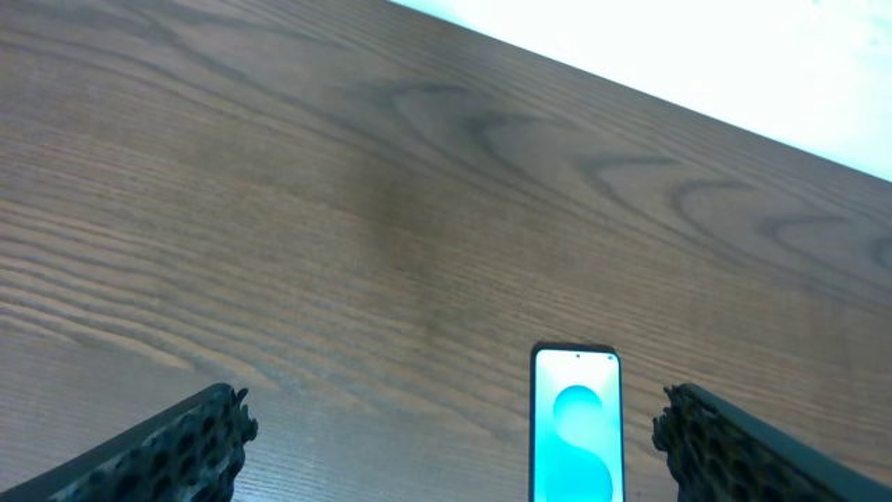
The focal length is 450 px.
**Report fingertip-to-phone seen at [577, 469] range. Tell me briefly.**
Roughly 0.30 m.

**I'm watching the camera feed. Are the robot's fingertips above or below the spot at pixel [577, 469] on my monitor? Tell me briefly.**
In the shot, the robot's fingertips are above the spot at pixel [577, 469].

